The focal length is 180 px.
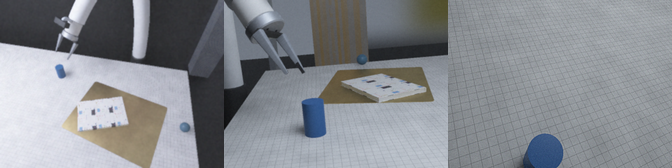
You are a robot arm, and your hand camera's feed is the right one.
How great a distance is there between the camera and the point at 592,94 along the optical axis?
1.164ft

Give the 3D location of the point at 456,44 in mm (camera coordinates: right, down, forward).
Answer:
(-200, -76, 336)

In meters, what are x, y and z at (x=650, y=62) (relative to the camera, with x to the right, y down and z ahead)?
(0.215, -0.052, 0.448)

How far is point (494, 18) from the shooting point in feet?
1.301

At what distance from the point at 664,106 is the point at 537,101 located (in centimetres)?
26.1

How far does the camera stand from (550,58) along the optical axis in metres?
0.377

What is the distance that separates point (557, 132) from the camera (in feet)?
0.976

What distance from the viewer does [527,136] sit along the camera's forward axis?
0.281 metres

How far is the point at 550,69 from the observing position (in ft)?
1.184

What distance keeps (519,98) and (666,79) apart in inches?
13.19

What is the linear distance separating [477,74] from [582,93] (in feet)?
0.648

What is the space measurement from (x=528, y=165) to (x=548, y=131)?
79 millimetres

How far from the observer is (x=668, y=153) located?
0.330 m

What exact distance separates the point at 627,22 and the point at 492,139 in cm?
45.6

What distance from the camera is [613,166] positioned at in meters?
0.292

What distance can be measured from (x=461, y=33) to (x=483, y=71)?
0.104m

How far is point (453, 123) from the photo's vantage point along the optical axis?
262mm

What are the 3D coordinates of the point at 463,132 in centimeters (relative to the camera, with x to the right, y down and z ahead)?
(-14.4, 7.2, 25.9)
